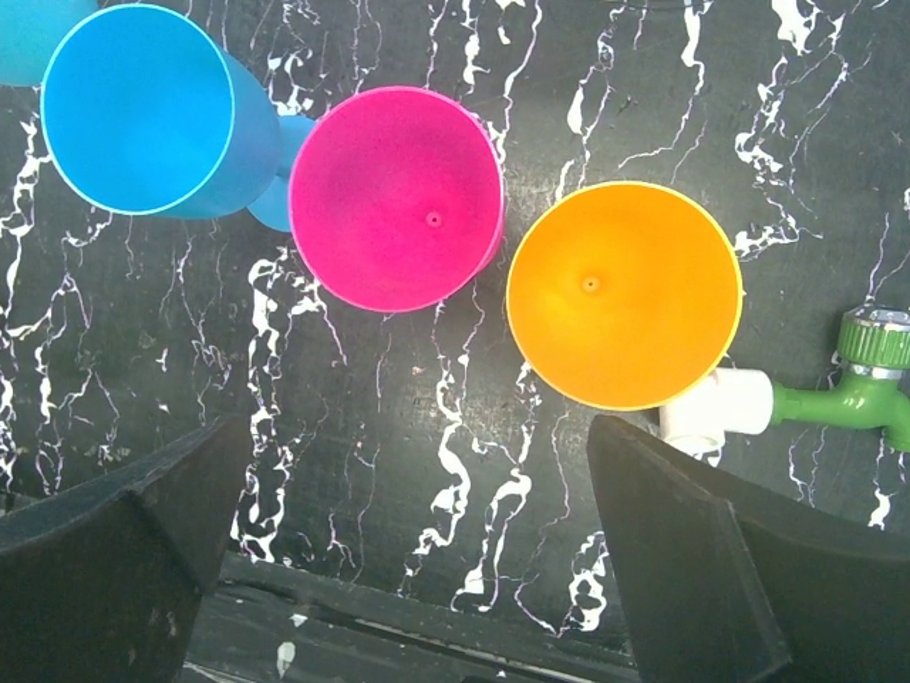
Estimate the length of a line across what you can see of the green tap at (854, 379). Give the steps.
True size ≈ 6.9 cm
Edge pixels: (846, 427), (867, 306)
Apparent size = √((867 - 846)² + (427 - 306)²) = 123 px
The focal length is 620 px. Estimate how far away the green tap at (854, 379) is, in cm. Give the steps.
Distance from the camera = focal length × true size / apparent size = 620 × 6.9 / 123 = 34.8 cm
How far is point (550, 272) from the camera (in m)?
0.300
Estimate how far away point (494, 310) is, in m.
0.396
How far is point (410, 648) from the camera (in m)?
0.441
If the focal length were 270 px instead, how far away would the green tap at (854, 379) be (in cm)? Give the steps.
Distance from the camera = focal length × true size / apparent size = 270 × 6.9 / 123 = 15.1 cm
